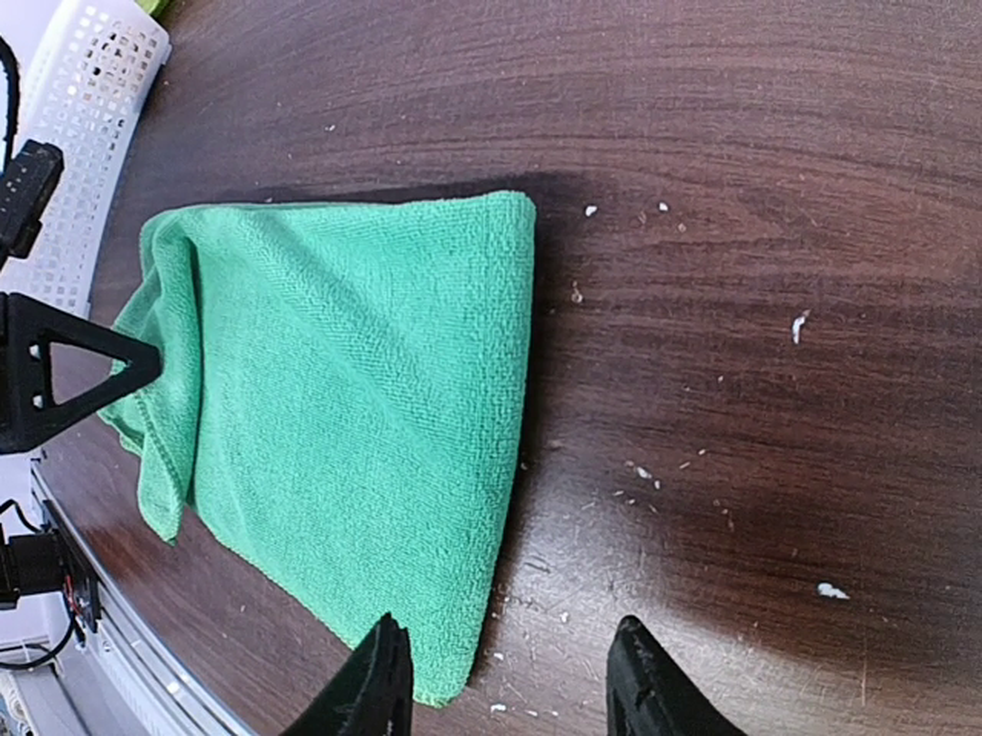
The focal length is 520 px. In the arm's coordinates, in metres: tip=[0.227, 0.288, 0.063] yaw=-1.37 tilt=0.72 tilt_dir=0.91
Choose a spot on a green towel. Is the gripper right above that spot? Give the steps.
Green towel: pixel (332, 410)
Where the gripper would land: (600, 574)
Gap right in the picture ≈ -0.087 m
Gap up in the picture ≈ 0.048 m
Picture right, in the arm's axes = (cos(yaw), sin(yaw)) = (cos(-1.37), sin(-1.37)) = (0.199, -0.980)
Picture up, in the arm's axes = (-sin(yaw), cos(yaw)) = (0.980, 0.199)
Move = gap right · picture right + gap up · picture up = -0.087 · (0.199, -0.980) + 0.048 · (0.980, 0.199) = (0.030, 0.095) m
New position = tip + move = (0.227, 0.288) + (0.030, 0.095) = (0.257, 0.383) m
Distance to move = √(0.030² + 0.095²) = 0.100 m
Lined up (within 0.02 m)? 0.100 ≥ 0.02, so no
